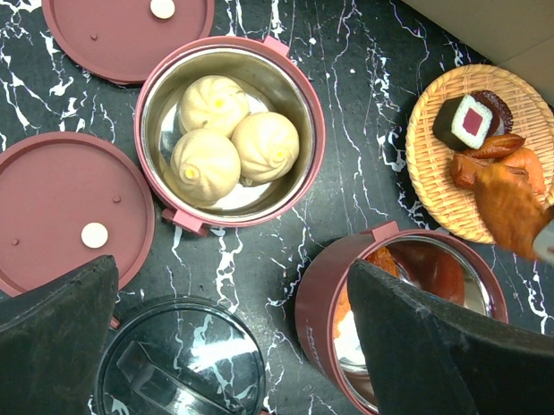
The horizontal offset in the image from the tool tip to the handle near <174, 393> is 45 mm left.
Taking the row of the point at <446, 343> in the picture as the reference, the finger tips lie above it.
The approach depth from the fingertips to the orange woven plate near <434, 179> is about 187 mm.
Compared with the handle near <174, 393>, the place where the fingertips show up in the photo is higher.
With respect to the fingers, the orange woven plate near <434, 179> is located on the right.
